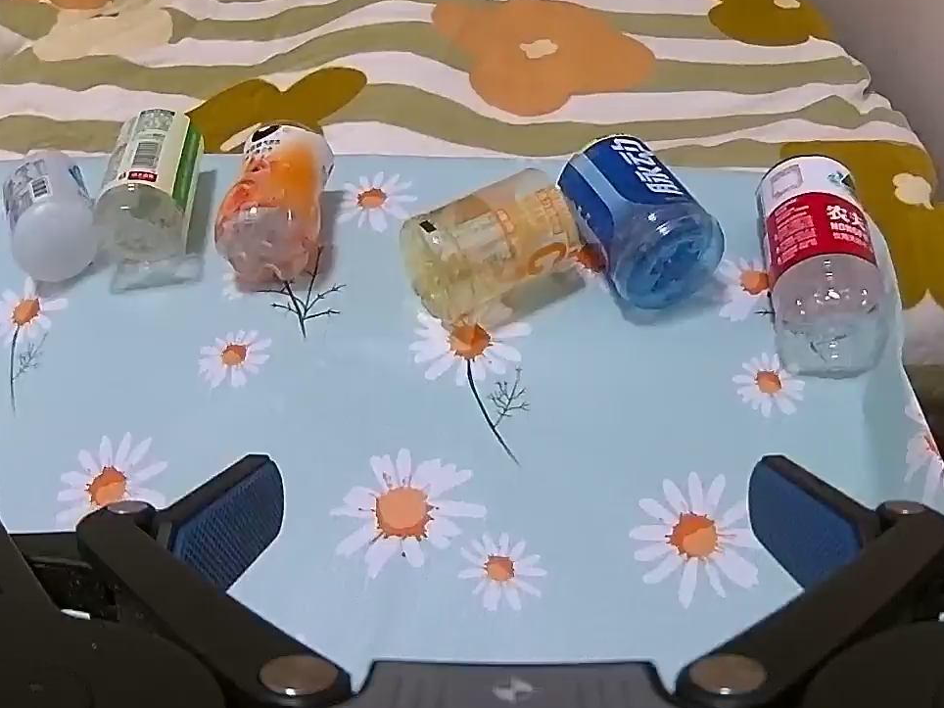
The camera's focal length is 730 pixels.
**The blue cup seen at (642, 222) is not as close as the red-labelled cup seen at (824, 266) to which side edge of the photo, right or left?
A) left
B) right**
B

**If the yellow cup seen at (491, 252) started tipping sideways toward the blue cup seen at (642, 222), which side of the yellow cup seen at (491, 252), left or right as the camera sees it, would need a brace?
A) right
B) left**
A

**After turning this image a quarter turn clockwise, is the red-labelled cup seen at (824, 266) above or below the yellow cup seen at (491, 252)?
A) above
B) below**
B

